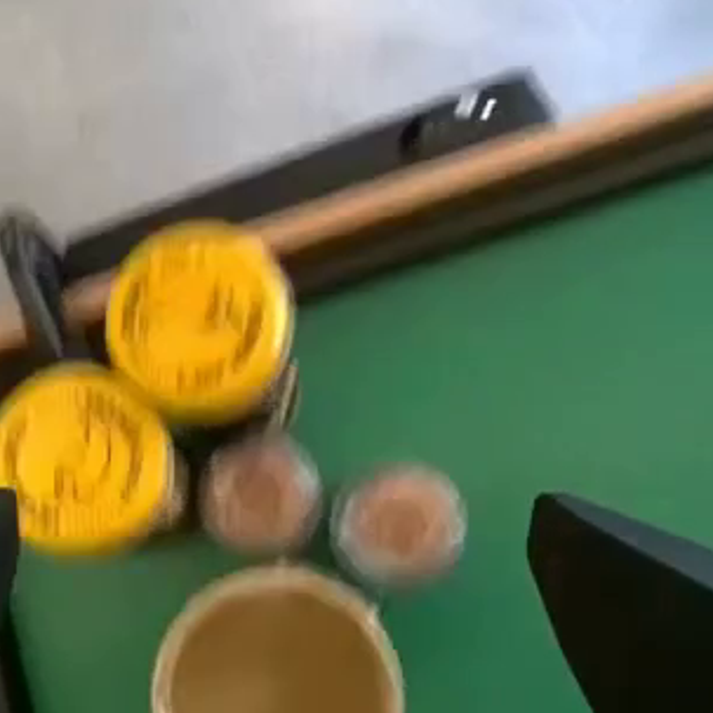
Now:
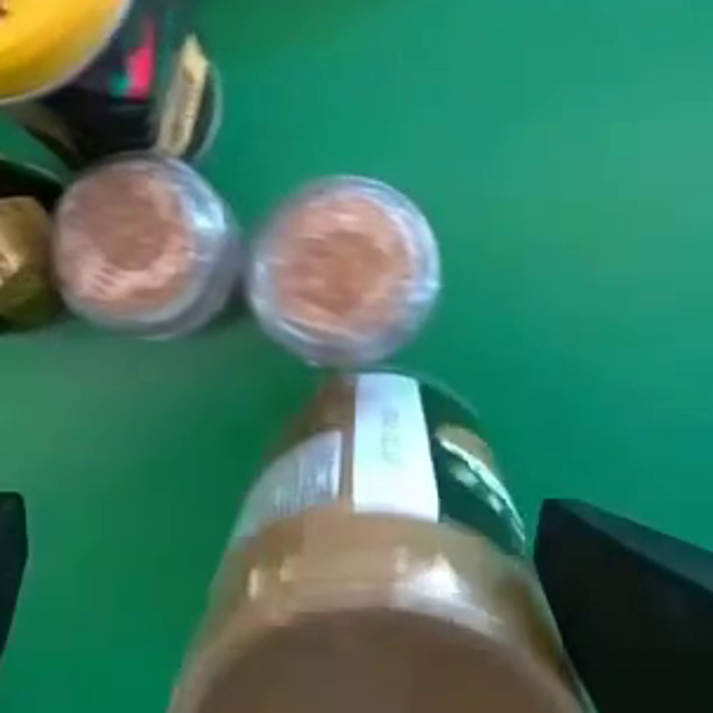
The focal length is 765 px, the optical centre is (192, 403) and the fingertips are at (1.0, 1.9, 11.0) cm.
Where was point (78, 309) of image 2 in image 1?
[218, 536]
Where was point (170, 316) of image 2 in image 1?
[281, 544]
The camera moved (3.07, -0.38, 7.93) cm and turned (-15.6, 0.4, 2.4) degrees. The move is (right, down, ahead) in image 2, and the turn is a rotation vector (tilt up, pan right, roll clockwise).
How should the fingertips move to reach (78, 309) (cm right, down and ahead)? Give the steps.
Same point in image 1: (218, 536)
Lens distortion: small
With the camera's turn undone = (218, 536) rotated by (15.6, -0.4, -2.4) degrees = (214, 325)
Disparity in x = 214 - 78 = 136 px
Pixels from centre = 214 - 192 = 22 px
Depth = (focal length · move right - pixels from centre · move ahead) / disparity = (765 · 3.07 - 22 · 7.93) / 136 = (2348.55 - 174.46) / 136 = 2174.09 / 136 = 16.0 cm
Right of the camera = (x - centre x) · depth / focal length = (78 - 192) · 16.0 / 765 = -2.4 cm
Down from the camera = (y - centre y) · depth / focal length = (309 - 403) · 16.0 / 765 = -2.0 cm
Offset = (right, down, depth) - fingertips = (-2.4, -2.0, 16.0) - (1.0, 1.9, 11.0) = (-3.4, -3.9, 5.0) cm
If I closed now, would that point be between the fingertips? no
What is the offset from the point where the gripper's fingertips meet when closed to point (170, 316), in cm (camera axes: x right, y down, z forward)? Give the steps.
Same point in image 1: (281, 544)
Lens distortion: small
With the camera's turn undone = (281, 544) rotated by (15.6, -0.4, -2.4) degrees = (276, 330)
Disparity in x = 276 - 170 = 106 px
Pixels from centre = 276 - 192 = 84 px
Depth = (focal length · move right - pixels from centre · move ahead) / disparity = (765 · 3.07 - 84 · 7.93) / 106 = (2348.55 - 666.12) / 106 = 1682.43 / 106 = 15.9 cm
Right of the camera = (x - centre x) · depth / focal length = (170 - 192) · 15.9 / 765 = -0.5 cm
Down from the camera = (y - centre y) · depth / focal length = (316 - 403) · 15.9 / 765 = -1.8 cm
Offset = (right, down, depth) - fingertips = (-0.5, -1.8, 15.9) - (1.0, 1.9, 11.0) = (-1.5, -3.7, 4.9) cm
If I closed now, would that point be between the fingertips? no
